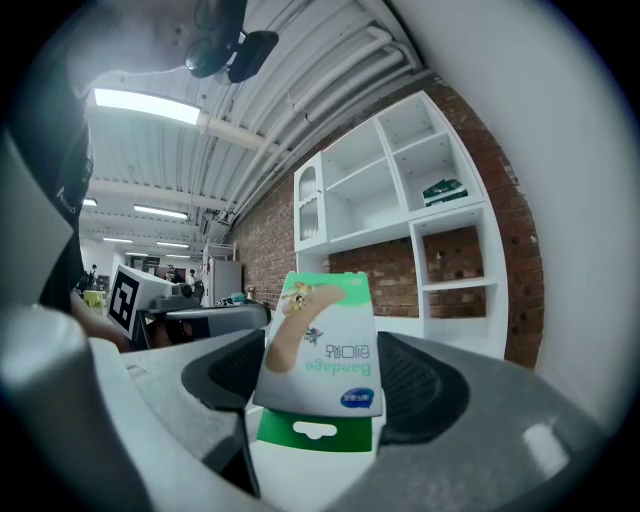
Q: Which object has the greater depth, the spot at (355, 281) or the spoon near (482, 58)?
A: No spoon in view, so I can't say.
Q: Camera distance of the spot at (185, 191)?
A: 249.0 centimetres
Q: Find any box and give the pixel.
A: (325, 350)
